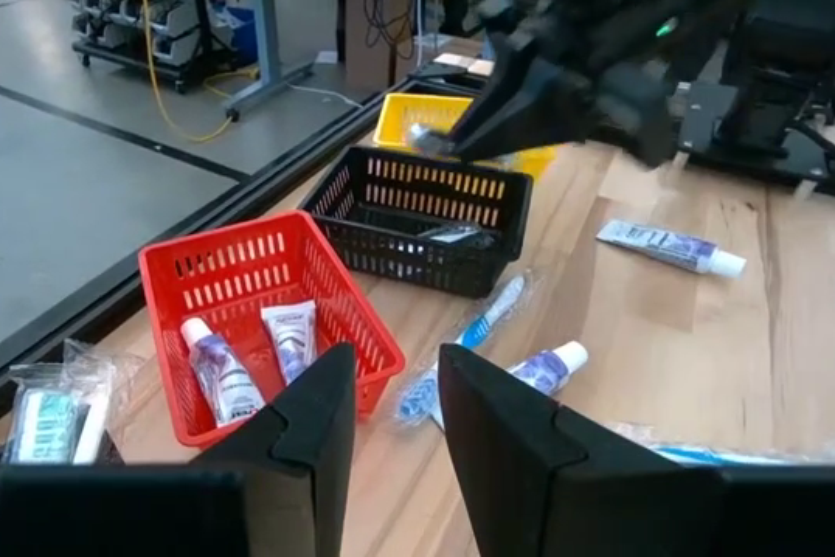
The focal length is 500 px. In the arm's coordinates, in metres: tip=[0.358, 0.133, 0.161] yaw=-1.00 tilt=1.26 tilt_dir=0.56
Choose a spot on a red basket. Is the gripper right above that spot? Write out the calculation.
Red basket: pixel (233, 286)
Going straight down, the gripper lands: below the picture
Gap right in the picture ≈ -0.091 m
Gap up in the picture ≈ 0.201 m
Picture right, in the arm's axes = (cos(yaw), sin(yaw)) = (cos(-1.00), sin(-1.00)) = (0.540, -0.841)
Picture up, in the arm's axes = (-sin(yaw), cos(yaw)) = (0.841, 0.540)
Move = gap right × picture right + gap up × picture up = -0.091 × (0.540, -0.841) + 0.201 × (0.841, 0.540) = (0.120, 0.185) m
Goal = tip + move = (0.358, 0.133) + (0.120, 0.185) = (0.478, 0.318) m
Distance to move = √(0.120² + 0.185²) = 0.221 m
Lined up (within 0.02 m)? 0.221 ≥ 0.02, so no
